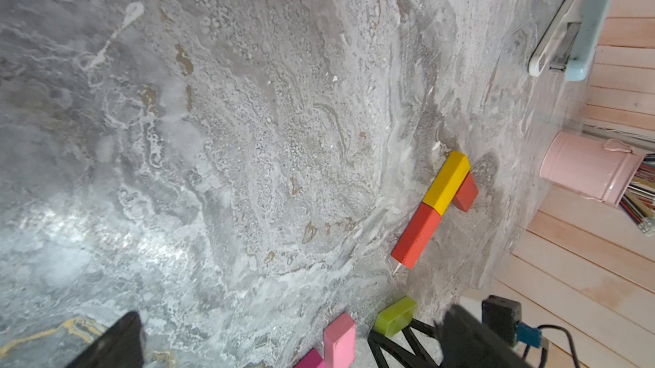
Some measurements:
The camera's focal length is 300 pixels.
| the yellow block at x=455, y=168 fingertip range | 263mm |
| the light pink block at x=338, y=334 fingertip range | 208mm |
| the lime green rectangular brick at x=396, y=317 fingertip range | 299mm |
